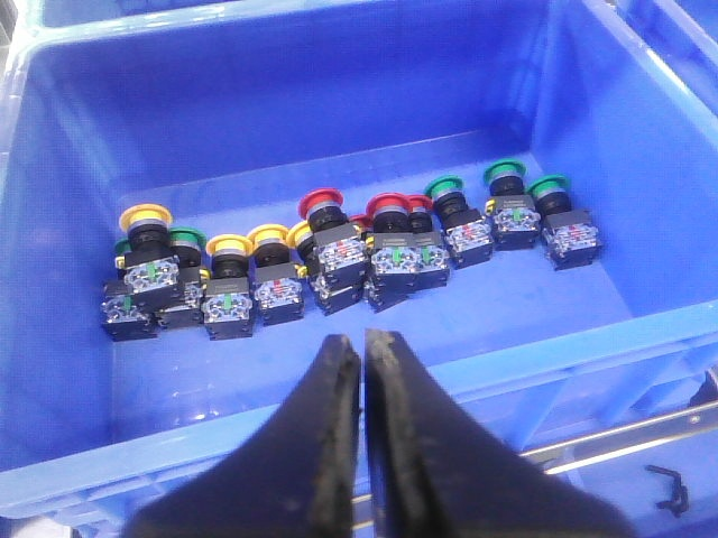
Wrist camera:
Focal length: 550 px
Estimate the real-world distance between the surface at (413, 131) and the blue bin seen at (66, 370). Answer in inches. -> 14.3 inches
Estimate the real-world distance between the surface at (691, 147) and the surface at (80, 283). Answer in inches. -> 16.2 inches
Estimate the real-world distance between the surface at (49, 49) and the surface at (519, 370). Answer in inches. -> 15.0 inches
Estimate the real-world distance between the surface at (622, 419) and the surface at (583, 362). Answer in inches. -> 6.5 inches
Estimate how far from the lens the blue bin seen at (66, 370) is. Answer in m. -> 0.337 metres
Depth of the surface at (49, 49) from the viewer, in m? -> 0.394 metres
